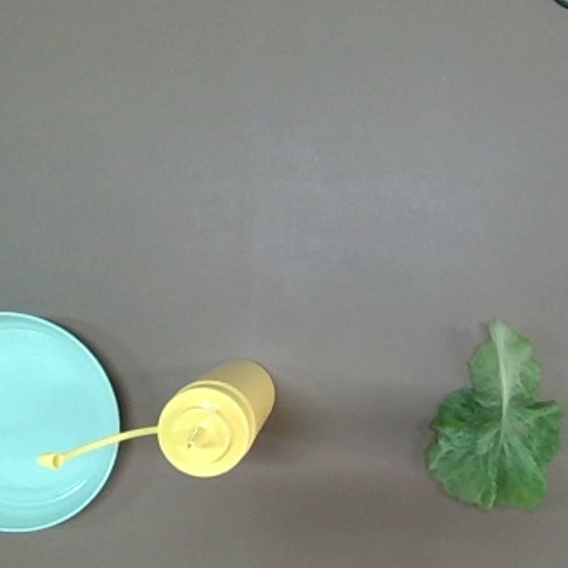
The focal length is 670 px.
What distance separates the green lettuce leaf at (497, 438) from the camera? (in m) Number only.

0.594

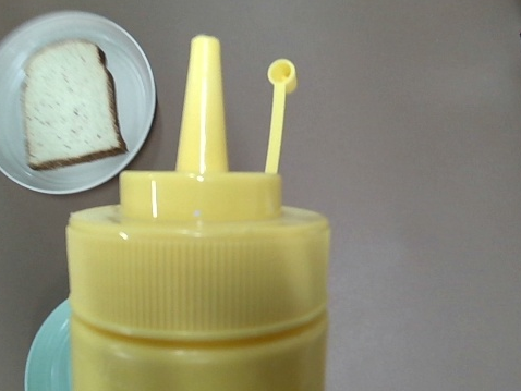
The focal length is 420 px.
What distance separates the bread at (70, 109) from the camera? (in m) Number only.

0.453

